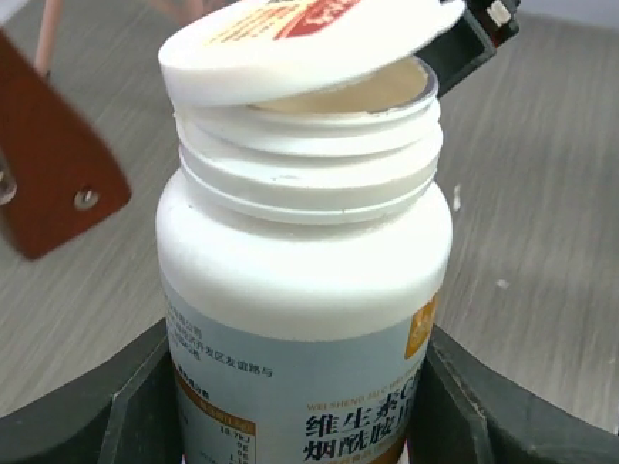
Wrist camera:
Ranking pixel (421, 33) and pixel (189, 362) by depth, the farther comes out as pixel (189, 362).
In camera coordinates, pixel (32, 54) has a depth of 67.6 cm.
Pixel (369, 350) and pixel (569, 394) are 37.7 cm apart.
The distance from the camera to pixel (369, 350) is 9.2 cm.
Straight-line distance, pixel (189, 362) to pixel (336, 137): 4.6 cm.
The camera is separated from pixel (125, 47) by 66.9 cm.
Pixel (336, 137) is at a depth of 7.9 cm.
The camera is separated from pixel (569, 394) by 41.6 cm.
